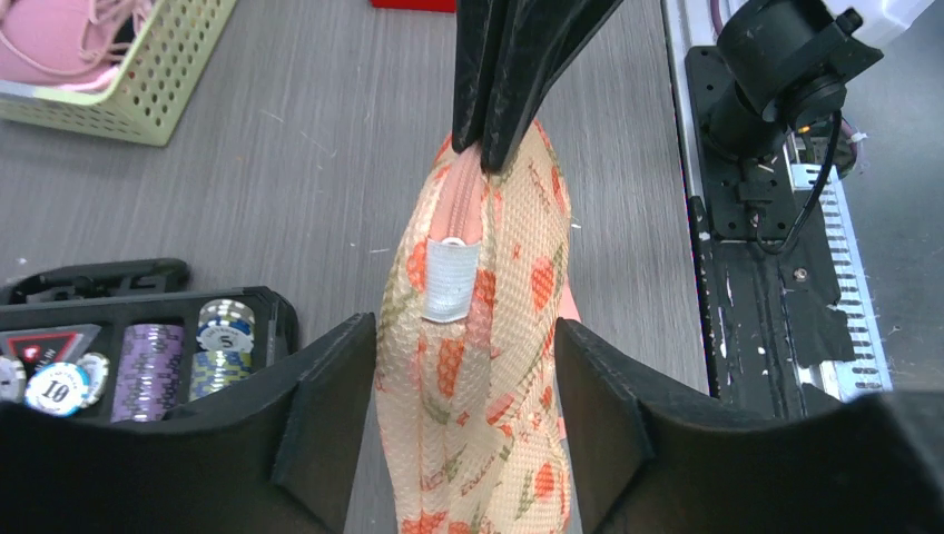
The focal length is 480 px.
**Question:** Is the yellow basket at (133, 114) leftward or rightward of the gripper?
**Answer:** left

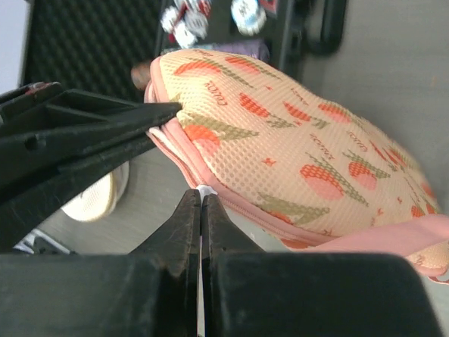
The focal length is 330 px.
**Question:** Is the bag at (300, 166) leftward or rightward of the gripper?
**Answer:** right

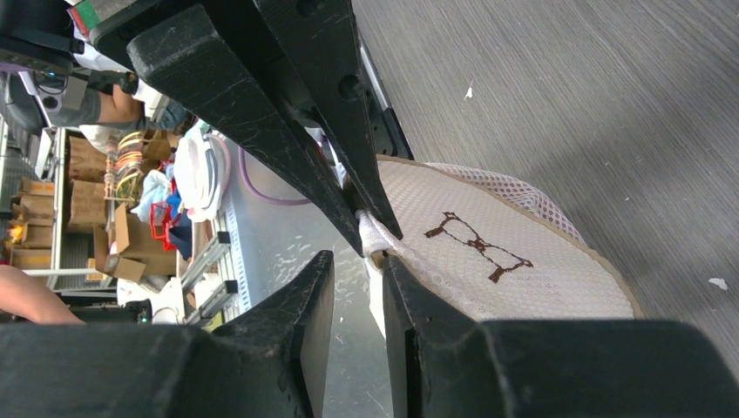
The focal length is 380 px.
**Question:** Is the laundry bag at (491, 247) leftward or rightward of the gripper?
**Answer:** right

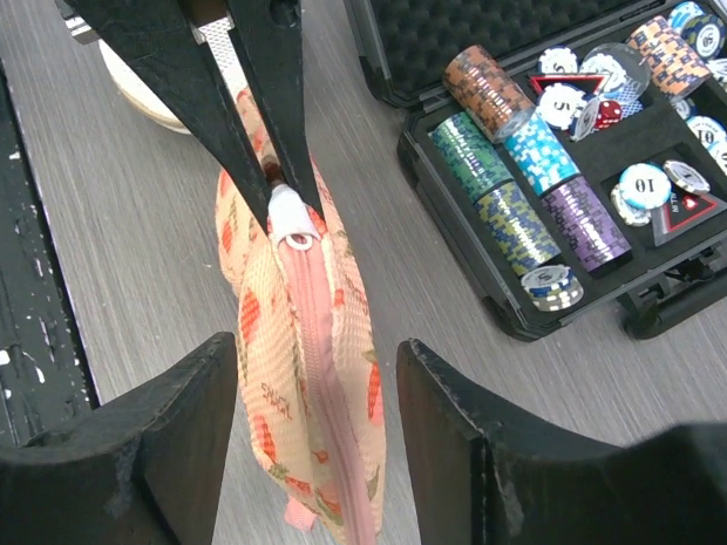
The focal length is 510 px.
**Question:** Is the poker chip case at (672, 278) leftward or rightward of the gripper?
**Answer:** right

